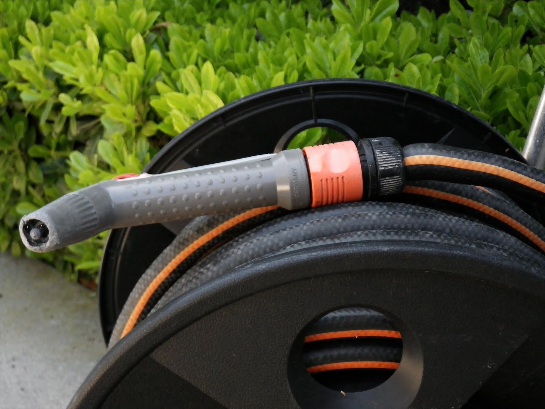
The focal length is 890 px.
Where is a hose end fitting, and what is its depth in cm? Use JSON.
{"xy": [334, 173], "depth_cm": 54.6}
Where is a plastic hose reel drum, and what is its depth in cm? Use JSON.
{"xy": [283, 125], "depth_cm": 66.7}
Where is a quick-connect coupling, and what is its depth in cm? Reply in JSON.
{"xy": [381, 167], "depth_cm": 54.8}
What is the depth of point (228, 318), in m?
0.514
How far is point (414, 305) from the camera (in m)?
0.508
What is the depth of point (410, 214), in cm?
55.3
